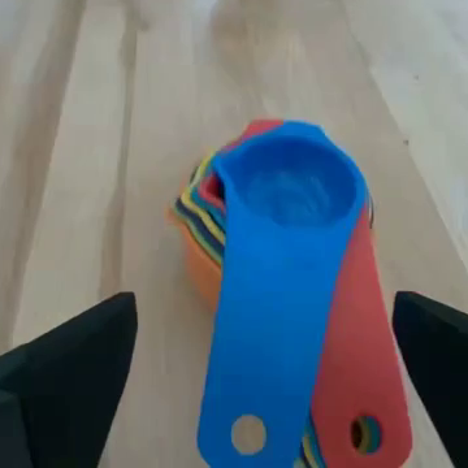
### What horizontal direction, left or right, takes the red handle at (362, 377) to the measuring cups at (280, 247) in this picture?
Left.

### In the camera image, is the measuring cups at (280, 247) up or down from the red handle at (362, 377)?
Up.

